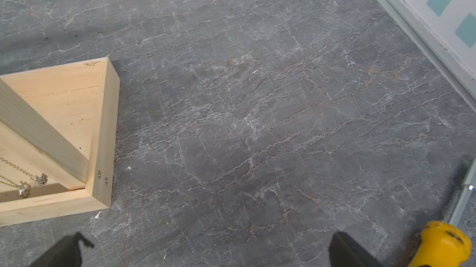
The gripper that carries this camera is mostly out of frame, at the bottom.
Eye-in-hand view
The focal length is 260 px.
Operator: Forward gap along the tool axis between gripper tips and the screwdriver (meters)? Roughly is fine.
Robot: About 0.06 m along the axis.
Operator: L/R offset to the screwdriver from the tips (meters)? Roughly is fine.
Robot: Approximately 0.17 m to the right.
